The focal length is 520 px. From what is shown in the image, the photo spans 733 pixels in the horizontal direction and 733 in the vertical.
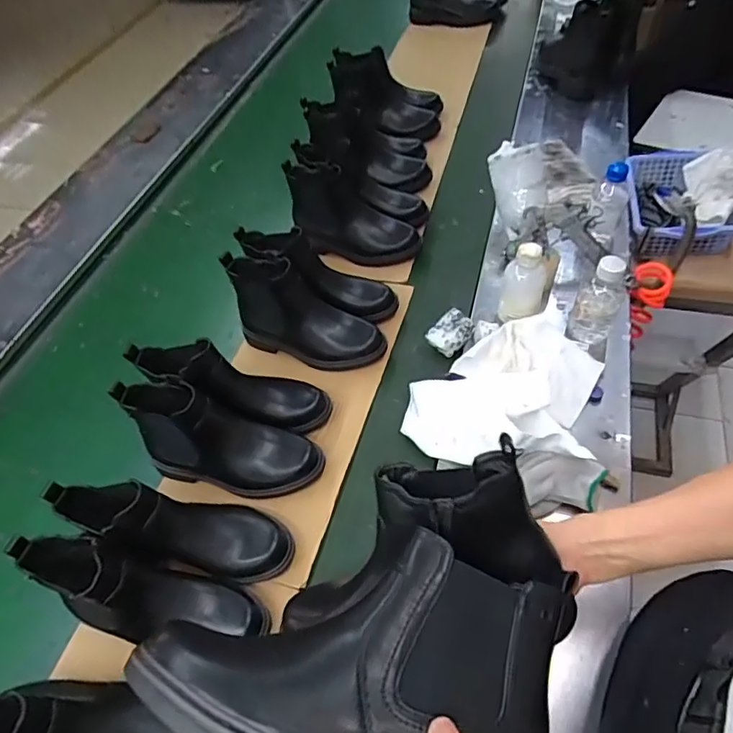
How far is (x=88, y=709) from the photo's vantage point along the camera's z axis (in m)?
0.488

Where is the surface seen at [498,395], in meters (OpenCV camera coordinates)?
(0.168, 0.037, 0.660)

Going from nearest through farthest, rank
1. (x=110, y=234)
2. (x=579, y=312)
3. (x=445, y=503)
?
(x=445, y=503)
(x=579, y=312)
(x=110, y=234)

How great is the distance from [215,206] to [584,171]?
76.1cm

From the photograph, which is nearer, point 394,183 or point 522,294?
point 522,294

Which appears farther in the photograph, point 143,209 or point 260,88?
point 260,88

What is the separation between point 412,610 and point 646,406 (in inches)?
59.44

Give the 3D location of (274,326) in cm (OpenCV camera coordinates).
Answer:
(-14.0, -6.1, 79.2)

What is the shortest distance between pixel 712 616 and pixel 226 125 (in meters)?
1.407

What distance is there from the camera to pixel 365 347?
2.647 ft

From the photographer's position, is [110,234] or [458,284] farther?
[110,234]

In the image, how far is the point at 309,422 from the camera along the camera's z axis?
734 mm

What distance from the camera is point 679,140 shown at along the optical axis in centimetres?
133.0

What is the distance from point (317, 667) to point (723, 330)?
1246 millimetres

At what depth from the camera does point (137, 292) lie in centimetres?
100.8

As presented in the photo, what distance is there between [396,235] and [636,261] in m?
0.426

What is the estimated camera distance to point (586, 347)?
749 millimetres

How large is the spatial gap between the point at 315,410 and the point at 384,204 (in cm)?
44.8

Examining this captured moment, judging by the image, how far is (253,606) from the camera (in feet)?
1.923

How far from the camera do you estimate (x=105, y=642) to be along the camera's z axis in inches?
23.10

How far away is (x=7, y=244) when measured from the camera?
3.680ft

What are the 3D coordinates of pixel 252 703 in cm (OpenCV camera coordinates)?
(-6.3, 18.6, 28.6)

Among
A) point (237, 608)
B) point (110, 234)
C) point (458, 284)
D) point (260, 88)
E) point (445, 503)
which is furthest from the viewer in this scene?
point (260, 88)
